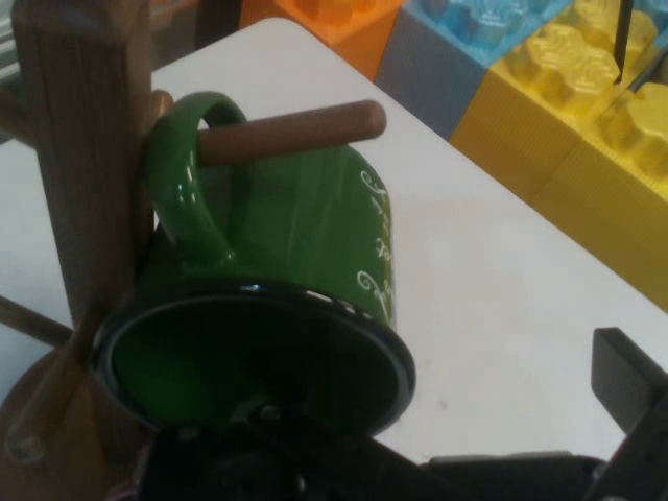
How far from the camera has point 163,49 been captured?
908mm

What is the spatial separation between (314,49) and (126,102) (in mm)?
518

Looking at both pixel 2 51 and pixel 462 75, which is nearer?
pixel 2 51

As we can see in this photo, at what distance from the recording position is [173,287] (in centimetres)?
15.8

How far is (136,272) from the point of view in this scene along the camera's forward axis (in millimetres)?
190

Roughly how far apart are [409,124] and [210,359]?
43.8 cm

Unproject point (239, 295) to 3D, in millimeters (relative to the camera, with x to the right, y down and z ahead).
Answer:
(-24, 11, 156)

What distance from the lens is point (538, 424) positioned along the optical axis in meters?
0.456

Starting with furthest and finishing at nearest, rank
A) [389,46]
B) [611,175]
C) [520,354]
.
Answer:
1. [389,46]
2. [611,175]
3. [520,354]

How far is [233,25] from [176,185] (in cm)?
87.2

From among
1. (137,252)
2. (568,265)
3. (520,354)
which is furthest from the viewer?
(568,265)

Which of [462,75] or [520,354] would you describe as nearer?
[520,354]

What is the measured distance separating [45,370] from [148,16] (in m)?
0.287

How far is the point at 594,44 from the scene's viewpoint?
3.068 ft

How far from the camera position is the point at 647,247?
861mm

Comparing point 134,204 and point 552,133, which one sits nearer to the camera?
point 134,204

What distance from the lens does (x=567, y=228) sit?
92.7cm

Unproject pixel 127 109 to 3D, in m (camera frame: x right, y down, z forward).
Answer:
(-0.045, -0.031, 0.139)

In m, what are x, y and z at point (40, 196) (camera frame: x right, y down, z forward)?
(-0.211, -0.038, 0.455)

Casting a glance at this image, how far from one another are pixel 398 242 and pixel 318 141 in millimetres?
374

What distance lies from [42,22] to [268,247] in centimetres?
7.3

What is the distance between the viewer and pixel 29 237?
436 millimetres

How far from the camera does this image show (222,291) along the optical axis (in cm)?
15.6
